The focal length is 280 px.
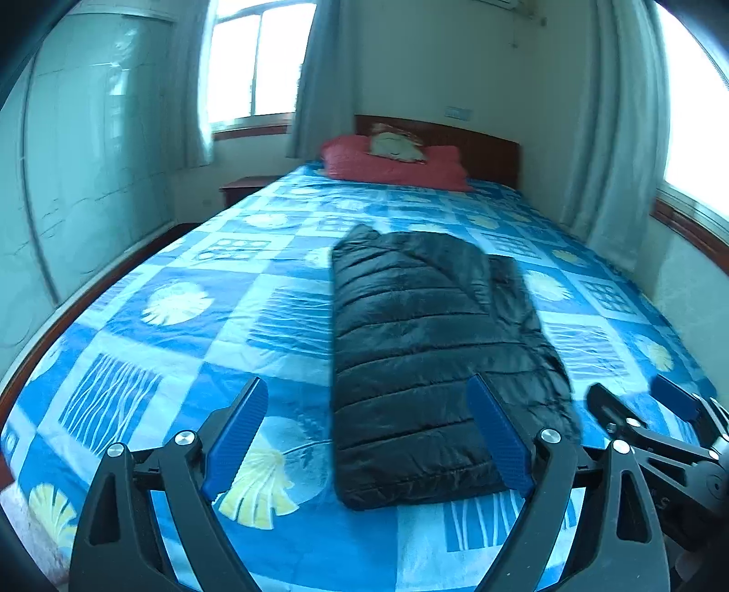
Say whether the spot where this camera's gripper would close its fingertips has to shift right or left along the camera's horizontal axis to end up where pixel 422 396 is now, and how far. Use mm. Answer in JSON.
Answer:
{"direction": "right", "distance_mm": 43}

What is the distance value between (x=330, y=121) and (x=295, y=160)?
37.1 cm

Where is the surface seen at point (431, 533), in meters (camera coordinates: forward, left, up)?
(0.176, -0.055, -0.196)

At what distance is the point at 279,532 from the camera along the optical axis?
0.167m

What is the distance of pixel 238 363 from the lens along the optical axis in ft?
1.032

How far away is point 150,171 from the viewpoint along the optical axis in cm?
158.7

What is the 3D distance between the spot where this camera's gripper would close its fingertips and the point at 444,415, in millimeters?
101

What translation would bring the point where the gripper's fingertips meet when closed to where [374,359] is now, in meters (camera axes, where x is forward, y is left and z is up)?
(0.116, -0.006, -0.013)

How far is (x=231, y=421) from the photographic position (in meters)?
0.077

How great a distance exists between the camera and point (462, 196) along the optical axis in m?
1.242

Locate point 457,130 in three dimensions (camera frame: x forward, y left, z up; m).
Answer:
(1.496, -0.586, 1.148)

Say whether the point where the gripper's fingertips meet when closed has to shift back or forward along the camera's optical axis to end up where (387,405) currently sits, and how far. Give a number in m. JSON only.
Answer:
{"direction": "forward", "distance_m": 0.081}

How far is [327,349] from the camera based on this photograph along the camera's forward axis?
0.357 meters

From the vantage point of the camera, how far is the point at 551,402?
0.662 ft

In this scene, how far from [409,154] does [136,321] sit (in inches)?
57.09

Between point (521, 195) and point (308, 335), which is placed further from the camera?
point (521, 195)

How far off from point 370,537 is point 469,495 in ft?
0.313

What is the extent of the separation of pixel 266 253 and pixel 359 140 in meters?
1.226

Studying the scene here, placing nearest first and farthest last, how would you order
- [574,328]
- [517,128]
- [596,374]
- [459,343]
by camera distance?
[459,343] → [596,374] → [574,328] → [517,128]

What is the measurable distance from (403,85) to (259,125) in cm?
107.9

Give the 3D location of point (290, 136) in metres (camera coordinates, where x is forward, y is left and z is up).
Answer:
(1.544, 0.511, 1.110)

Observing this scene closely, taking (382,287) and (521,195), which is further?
(521,195)

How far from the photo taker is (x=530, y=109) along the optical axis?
1.272m

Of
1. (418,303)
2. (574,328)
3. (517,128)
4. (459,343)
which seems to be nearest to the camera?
(459,343)

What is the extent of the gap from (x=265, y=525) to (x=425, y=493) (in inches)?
5.37

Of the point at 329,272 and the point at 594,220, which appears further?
the point at 594,220

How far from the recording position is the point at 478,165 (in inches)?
62.46
